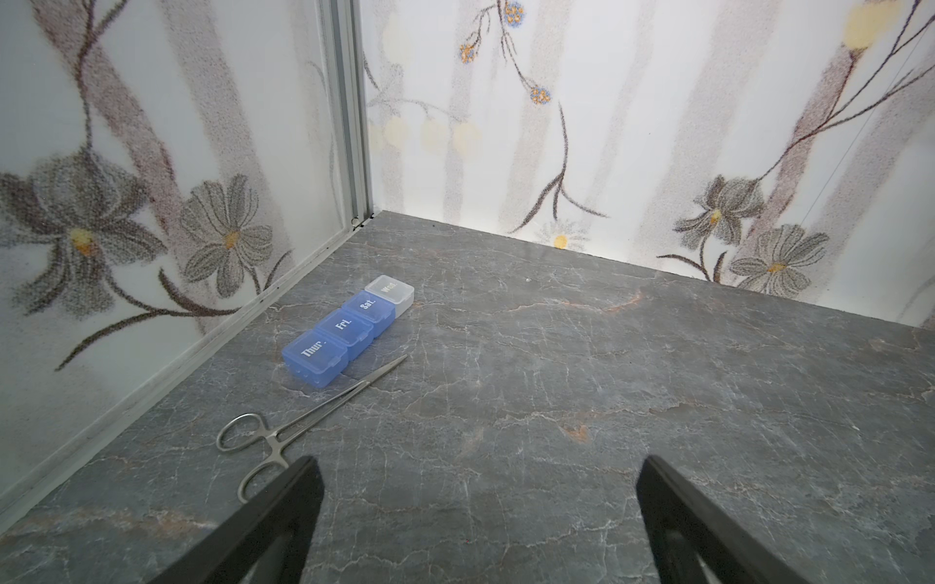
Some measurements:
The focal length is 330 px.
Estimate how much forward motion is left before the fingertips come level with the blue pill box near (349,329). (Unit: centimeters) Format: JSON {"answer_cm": 15.3}
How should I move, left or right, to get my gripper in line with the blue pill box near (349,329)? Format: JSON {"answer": "left"}
